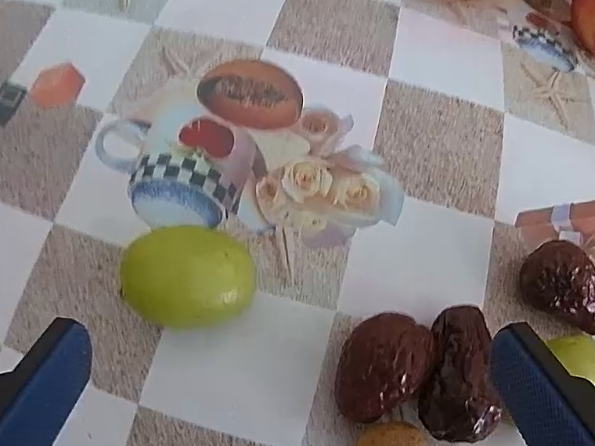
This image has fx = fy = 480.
- Which image direction, right or left, takes a centred tool away from the small green fruit at (581, 355)?
= left
- Going by the picture, should the small green fruit at (581, 355) be shifted right or left to make it less off-centre?
= left
- Would swinging the camera right bring the green pear-shaped fruit at (185, 278) closer to the middle of the image?
= no
